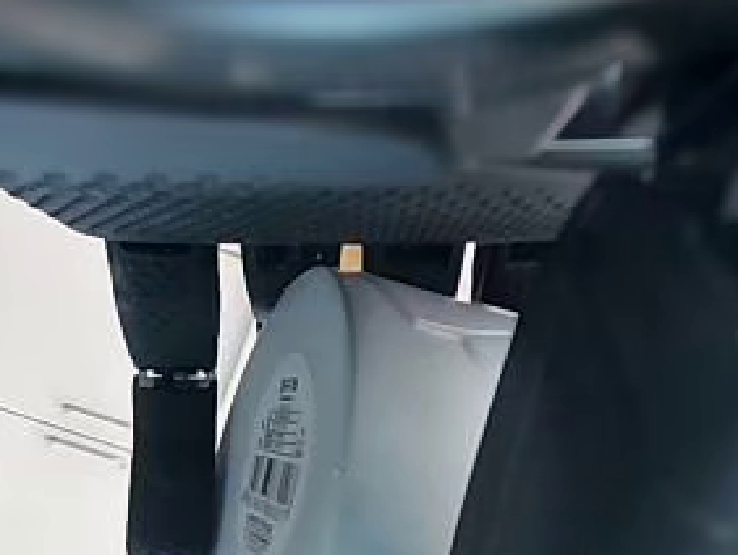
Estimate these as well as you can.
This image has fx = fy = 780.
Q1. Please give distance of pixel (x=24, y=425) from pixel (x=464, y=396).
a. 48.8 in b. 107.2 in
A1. a

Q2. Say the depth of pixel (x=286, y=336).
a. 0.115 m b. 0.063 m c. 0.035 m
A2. a

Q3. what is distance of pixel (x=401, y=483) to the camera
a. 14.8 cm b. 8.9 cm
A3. b

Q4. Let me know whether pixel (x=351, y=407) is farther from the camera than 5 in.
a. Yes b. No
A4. b

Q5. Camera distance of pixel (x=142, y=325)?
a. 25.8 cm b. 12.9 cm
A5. b

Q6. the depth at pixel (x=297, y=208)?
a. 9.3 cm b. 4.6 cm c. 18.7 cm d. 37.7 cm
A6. a

